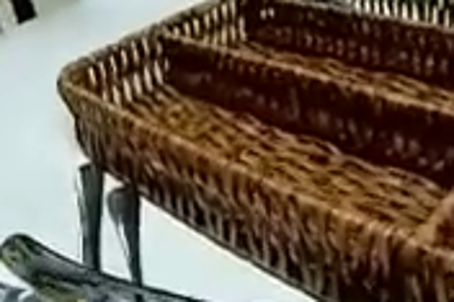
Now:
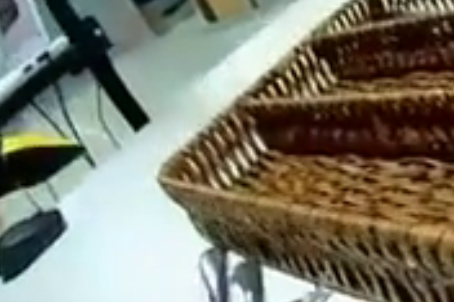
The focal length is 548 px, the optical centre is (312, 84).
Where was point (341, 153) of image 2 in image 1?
[240, 111]
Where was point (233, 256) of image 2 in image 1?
[110, 179]
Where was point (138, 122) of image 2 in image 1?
[23, 13]
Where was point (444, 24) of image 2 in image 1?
[373, 25]
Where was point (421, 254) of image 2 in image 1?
[334, 234]
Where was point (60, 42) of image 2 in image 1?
out of view
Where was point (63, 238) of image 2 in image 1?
out of view
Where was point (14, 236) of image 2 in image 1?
out of view
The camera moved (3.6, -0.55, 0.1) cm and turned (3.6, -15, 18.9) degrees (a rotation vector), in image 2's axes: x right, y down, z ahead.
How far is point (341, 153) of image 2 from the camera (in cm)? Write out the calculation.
Same point in image 1: (240, 111)
Lens distortion: small
Without the rotation = (240, 111) rotated by (-3.6, 15, -18.9) degrees = (400, 144)
Parallax in x = 400 − 341 = 59 px
Pixels from centre = 400 − 312 = 88 px
Depth = (focal length × move right − pixels from centre × move ahead) ÷ parallax = (548 × 3.6 − 88 × 0.1) ÷ 59 = (1972.8 − 8.8) ÷ 59 = 1964 ÷ 59 = 33.3 cm
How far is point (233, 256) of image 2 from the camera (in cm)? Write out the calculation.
Same point in image 1: (110, 179)
Lens distortion: too large to triangulate
Depth ≈ 30.7 cm
